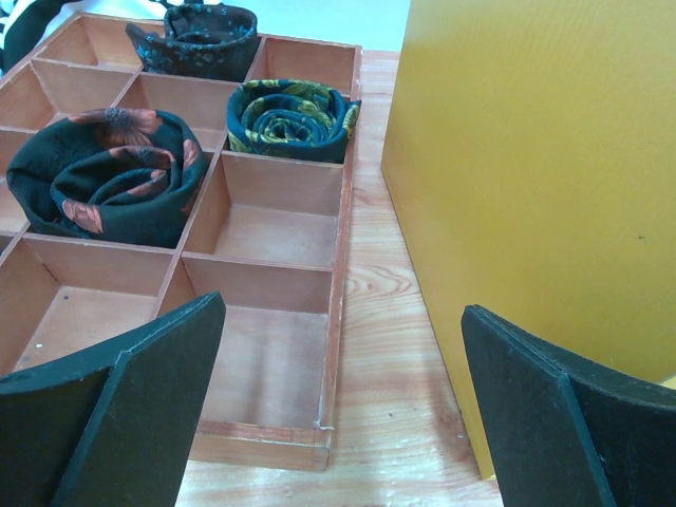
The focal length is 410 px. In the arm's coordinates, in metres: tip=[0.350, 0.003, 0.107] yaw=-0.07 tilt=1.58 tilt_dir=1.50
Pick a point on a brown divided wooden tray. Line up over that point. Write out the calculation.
Brown divided wooden tray: pixel (338, 265)
Going straight down, the gripper lands at: (335, 368)
Gap right in the picture ≈ 0.000 m
Gap up in the picture ≈ 0.058 m
Picture right, in the arm's axes = (cos(yaw), sin(yaw)) = (cos(-0.07), sin(-0.07)) = (0.998, -0.070)
Picture up, in the arm's axes = (-sin(yaw), cos(yaw)) = (0.070, 0.998)
Move = gap right · picture right + gap up · picture up = 0.000 · (0.998, -0.070) + 0.058 · (0.070, 0.998) = (0.004, 0.058) m
Target = tip + move = (0.350, 0.003) + (0.004, 0.058) = (0.354, 0.061) m
Distance to move = √(0.004² + 0.058²) = 0.058 m
Lined up before moving (within 0.02 m)? 0.058 ≥ 0.02, so no
